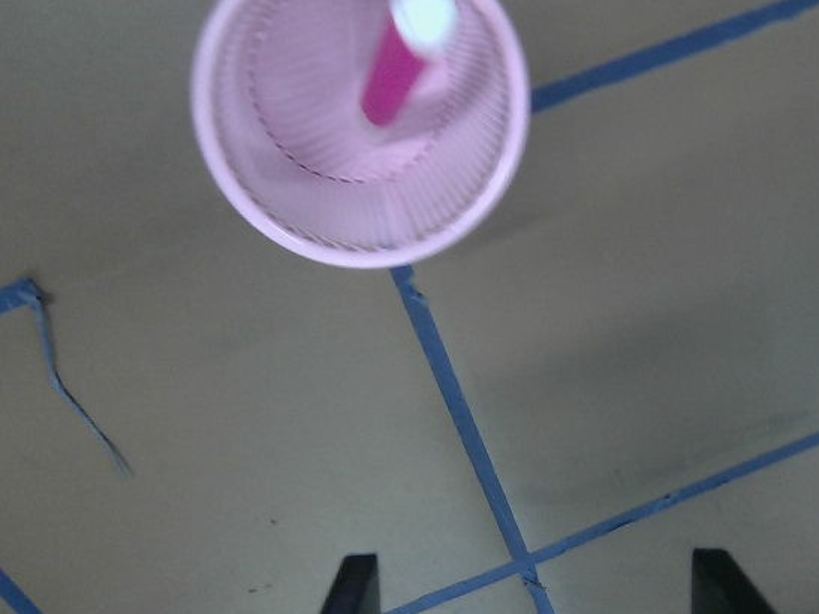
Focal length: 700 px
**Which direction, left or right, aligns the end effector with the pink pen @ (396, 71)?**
That's left.

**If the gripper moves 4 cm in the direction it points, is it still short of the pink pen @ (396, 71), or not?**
Yes.

